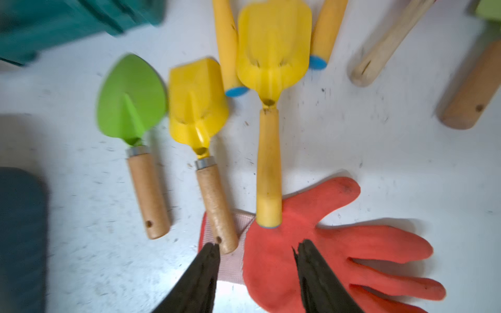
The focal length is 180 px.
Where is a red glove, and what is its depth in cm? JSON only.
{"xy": [371, 242], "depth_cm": 16.9}
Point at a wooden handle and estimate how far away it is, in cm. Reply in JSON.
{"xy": [368, 70], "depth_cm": 17.0}
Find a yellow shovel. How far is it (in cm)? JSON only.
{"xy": [199, 112], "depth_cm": 17.5}
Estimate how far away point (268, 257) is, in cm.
17.3
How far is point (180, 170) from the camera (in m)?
0.199
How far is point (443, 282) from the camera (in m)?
0.172
